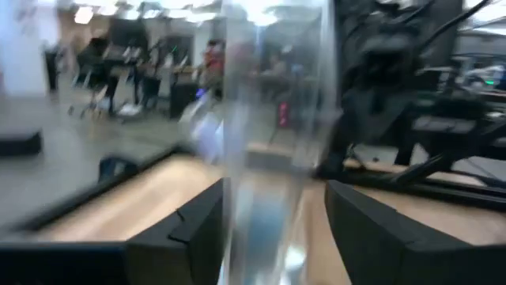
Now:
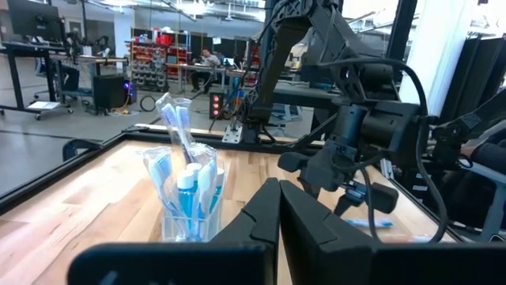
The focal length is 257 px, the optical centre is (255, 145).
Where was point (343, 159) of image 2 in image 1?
moved
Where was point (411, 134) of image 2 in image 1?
moved
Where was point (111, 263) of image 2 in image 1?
on the gripper
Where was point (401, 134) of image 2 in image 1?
moved
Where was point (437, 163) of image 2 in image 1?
out of view
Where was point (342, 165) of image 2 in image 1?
moved
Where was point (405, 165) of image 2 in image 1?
moved
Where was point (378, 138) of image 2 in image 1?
moved
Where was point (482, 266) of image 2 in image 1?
on the gripper
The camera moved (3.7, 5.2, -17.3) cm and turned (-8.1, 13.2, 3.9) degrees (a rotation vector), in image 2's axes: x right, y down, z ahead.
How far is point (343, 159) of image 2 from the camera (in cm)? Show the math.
In image 1: it moved, so can't triangulate
Depth ≈ 37.4 cm
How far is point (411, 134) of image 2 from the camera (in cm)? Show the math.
In image 1: it moved, so can't triangulate
Depth ≈ 32.1 cm
